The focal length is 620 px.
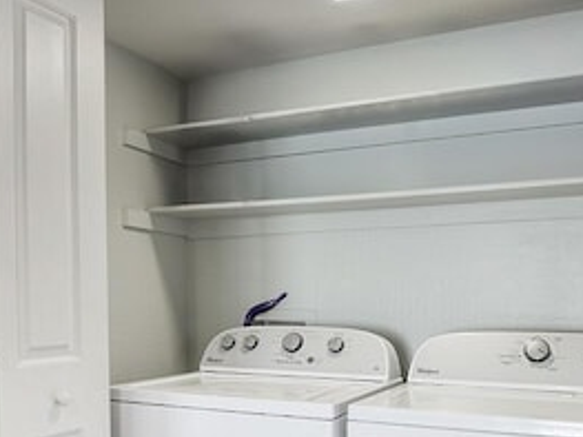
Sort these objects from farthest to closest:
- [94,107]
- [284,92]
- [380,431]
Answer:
[284,92], [94,107], [380,431]

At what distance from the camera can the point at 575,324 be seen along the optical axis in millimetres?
2151

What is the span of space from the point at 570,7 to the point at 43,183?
6.11ft

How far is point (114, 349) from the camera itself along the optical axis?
7.68 ft

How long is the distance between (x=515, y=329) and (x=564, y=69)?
933 millimetres

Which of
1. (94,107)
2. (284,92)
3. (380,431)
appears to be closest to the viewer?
(380,431)

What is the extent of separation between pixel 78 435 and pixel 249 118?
1.30 m

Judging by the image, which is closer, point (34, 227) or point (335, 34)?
point (34, 227)

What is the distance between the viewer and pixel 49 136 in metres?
1.66

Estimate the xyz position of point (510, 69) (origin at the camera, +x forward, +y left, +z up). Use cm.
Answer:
(238, -80, 53)

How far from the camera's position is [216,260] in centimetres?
280

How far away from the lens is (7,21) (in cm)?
157

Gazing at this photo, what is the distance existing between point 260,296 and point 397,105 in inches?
39.0

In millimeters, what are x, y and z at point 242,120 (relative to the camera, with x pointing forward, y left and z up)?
(2412, 191, 359)

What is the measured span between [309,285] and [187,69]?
1107 millimetres

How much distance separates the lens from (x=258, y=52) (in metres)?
2.68

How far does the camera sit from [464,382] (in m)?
2.08

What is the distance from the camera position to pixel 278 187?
2.73 metres

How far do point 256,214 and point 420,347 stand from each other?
35.0 inches

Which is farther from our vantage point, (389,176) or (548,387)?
(389,176)

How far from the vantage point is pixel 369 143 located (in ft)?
8.50

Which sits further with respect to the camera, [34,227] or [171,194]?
[171,194]

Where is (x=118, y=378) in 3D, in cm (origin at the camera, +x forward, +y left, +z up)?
(234, 68, -63)
